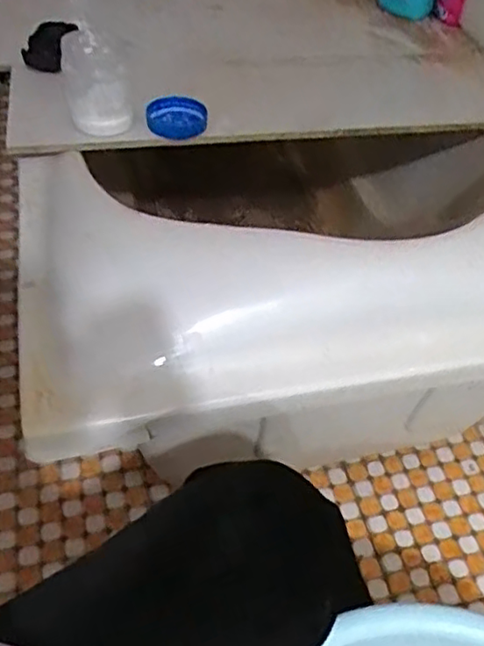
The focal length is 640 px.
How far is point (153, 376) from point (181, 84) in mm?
512

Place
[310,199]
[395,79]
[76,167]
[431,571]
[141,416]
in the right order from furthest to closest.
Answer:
1. [310,199]
2. [395,79]
3. [431,571]
4. [76,167]
5. [141,416]

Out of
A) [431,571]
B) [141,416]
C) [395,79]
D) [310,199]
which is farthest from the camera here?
[310,199]

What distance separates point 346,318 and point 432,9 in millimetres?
675

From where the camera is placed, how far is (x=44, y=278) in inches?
24.18

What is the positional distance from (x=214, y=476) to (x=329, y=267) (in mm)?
225

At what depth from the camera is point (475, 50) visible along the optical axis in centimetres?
93.4

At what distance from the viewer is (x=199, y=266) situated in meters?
0.58

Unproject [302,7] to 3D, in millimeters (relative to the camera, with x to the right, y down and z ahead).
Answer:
(95, -487, 1014)

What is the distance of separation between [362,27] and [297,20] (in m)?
0.11

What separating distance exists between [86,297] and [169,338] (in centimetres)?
8.8

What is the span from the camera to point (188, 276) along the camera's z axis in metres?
0.57

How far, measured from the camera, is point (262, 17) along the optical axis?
96.4 cm

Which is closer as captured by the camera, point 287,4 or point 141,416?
point 141,416

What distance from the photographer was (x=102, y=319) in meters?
0.57

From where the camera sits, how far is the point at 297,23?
1.00m

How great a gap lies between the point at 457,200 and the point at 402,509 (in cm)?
46.6

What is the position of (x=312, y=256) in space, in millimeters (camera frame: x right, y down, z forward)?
(64, -59, 579)

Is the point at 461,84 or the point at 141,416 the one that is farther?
the point at 461,84

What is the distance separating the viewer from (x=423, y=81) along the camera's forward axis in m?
0.96

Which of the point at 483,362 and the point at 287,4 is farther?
the point at 287,4

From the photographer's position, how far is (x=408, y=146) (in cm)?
106.8

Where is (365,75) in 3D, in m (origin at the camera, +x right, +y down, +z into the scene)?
(0.197, -0.394, 1.033)
